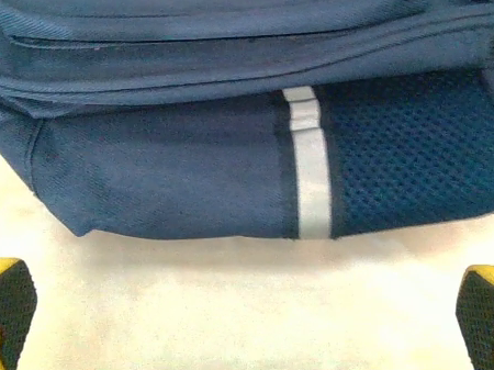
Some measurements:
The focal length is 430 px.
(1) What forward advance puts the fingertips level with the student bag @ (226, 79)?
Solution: I'd say 60 millimetres.
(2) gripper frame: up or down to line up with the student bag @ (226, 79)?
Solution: You'd move up.
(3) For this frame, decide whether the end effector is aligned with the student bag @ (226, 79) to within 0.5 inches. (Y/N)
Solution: N
